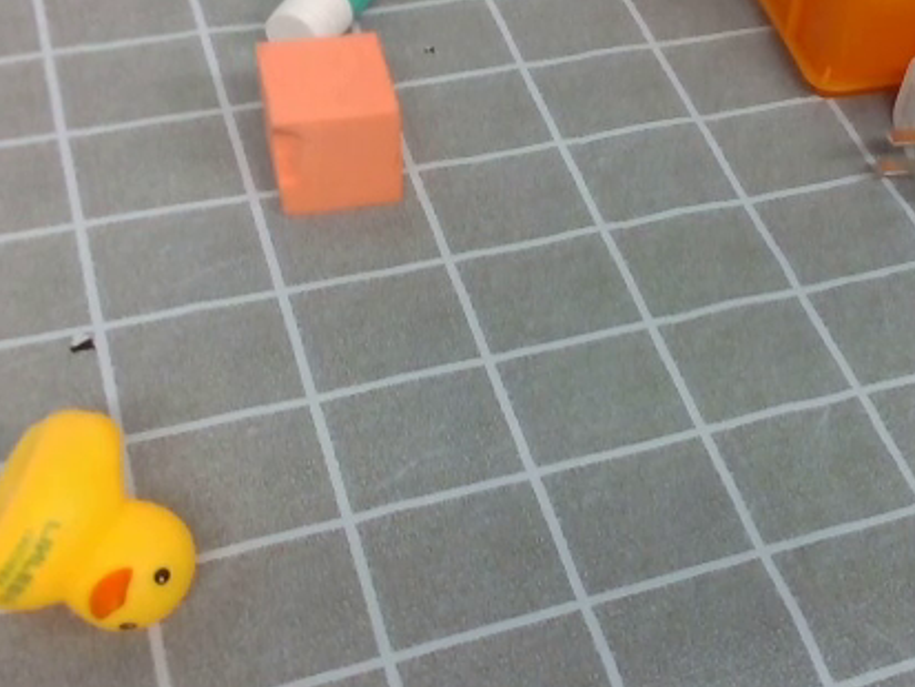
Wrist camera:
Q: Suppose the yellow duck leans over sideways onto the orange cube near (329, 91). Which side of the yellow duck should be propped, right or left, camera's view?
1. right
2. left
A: 1
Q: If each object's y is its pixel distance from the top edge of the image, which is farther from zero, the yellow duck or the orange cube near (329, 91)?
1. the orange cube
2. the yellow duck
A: 2
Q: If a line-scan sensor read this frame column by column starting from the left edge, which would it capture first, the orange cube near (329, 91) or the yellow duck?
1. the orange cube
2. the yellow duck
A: 2
